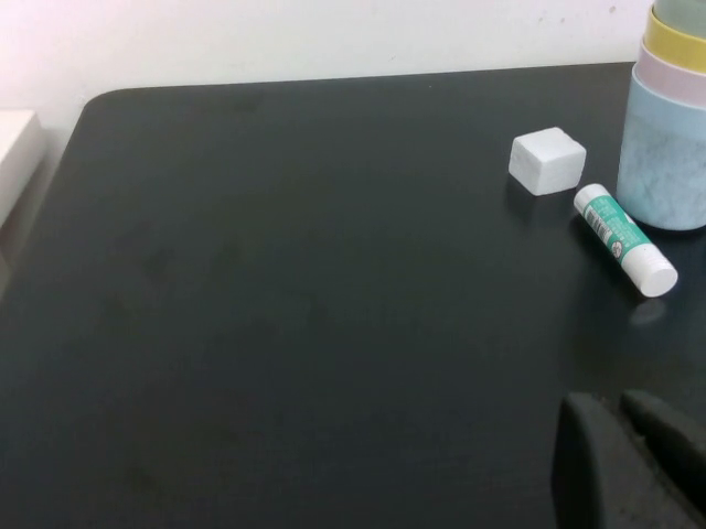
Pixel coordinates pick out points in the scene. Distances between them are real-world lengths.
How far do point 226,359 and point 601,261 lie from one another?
0.221m

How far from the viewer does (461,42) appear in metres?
0.602

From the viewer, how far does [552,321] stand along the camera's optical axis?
35.5cm

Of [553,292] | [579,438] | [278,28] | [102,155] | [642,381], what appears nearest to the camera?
[579,438]

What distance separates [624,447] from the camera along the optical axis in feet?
0.305

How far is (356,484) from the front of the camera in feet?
0.919

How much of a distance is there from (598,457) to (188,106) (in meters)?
0.522

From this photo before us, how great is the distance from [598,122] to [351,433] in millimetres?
351

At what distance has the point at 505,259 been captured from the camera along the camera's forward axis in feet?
1.297

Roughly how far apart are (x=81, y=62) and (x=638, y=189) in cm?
45.1

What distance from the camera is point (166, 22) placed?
1.833 feet

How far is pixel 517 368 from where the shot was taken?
32.9cm

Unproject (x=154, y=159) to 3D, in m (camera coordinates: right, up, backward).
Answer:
(-0.146, 0.082, -0.490)

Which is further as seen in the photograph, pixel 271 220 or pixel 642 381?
pixel 271 220

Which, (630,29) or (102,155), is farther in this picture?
(630,29)

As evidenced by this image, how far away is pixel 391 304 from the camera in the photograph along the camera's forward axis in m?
0.365

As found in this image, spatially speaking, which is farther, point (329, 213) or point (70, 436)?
point (329, 213)

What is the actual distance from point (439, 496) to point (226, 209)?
241 millimetres

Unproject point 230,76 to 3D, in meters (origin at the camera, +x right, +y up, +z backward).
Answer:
(-0.111, 0.172, -0.595)

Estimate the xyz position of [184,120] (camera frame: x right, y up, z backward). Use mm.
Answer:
(-136, 120, -536)

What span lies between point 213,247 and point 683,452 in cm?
34.2

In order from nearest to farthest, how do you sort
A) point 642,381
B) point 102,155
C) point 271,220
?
point 642,381
point 271,220
point 102,155

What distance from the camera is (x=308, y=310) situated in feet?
1.190
